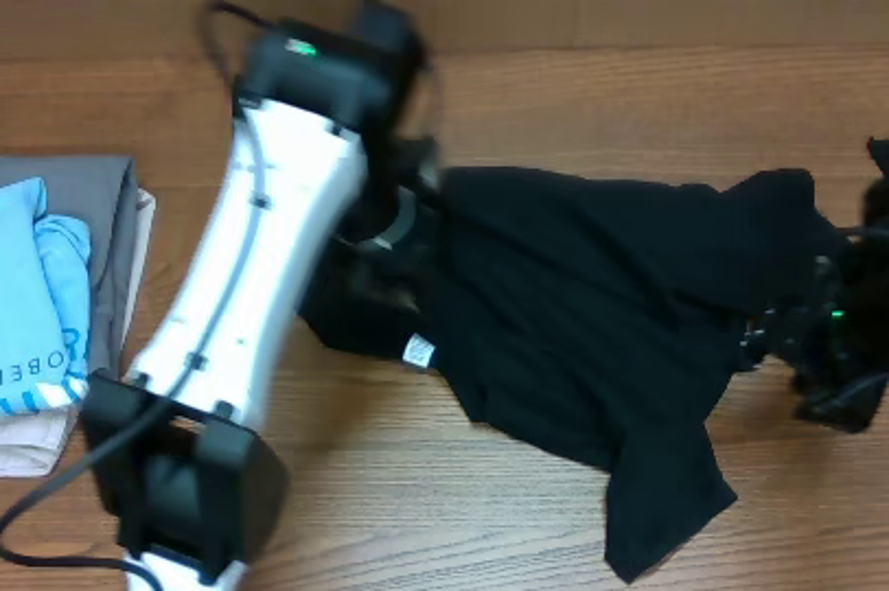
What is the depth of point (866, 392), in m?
0.778
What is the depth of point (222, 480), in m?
0.507
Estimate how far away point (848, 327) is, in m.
0.735
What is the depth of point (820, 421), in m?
0.827
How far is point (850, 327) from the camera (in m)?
0.725
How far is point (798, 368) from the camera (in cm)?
76.7
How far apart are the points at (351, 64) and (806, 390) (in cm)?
44.4
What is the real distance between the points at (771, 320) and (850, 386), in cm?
7.9
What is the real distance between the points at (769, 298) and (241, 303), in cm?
46.7
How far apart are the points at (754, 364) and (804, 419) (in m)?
0.099
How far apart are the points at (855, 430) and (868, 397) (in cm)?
3.3
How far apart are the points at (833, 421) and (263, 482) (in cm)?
48.9
